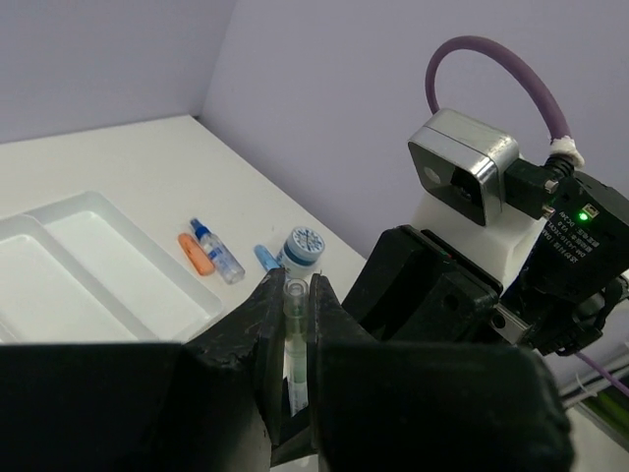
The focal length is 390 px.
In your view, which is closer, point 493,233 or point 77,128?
point 493,233

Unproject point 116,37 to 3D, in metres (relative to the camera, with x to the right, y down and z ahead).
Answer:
(-0.325, -0.331, 0.626)

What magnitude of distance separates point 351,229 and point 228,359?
800mm

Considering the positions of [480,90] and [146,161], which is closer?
[480,90]

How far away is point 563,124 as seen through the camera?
0.156m

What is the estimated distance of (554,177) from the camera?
0.144m

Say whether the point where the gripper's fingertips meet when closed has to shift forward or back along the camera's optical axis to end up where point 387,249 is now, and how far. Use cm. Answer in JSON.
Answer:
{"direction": "forward", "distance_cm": 3.9}

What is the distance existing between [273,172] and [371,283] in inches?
29.35

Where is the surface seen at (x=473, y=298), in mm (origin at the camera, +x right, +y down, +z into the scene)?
(64, 24, 155)

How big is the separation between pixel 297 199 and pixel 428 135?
0.741 meters

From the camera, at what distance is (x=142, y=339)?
18.32 inches

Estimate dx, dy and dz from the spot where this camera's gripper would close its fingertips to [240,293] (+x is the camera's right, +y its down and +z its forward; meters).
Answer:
(-0.109, 0.067, 0.450)

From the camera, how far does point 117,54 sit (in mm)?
648

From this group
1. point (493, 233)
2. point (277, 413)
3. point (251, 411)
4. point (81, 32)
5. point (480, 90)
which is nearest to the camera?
point (251, 411)

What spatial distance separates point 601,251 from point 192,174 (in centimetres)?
69.0

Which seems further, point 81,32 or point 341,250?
point 341,250

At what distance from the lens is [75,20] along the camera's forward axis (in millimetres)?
555

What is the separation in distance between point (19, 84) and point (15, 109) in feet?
0.139

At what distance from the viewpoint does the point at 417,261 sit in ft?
0.603

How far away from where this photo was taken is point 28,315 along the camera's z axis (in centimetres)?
43.1

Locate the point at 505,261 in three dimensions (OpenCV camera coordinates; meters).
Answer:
(0.084, 0.009, 0.169)

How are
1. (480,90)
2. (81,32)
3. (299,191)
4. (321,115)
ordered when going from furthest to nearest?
(299,191)
(321,115)
(480,90)
(81,32)

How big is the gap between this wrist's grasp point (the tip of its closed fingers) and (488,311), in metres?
0.081

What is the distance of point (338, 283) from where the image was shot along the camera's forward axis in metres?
0.725

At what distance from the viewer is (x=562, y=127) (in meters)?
0.155

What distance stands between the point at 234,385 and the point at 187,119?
3.065 feet

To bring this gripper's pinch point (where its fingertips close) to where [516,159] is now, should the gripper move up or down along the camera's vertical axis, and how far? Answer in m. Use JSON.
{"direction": "up", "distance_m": 0.048}
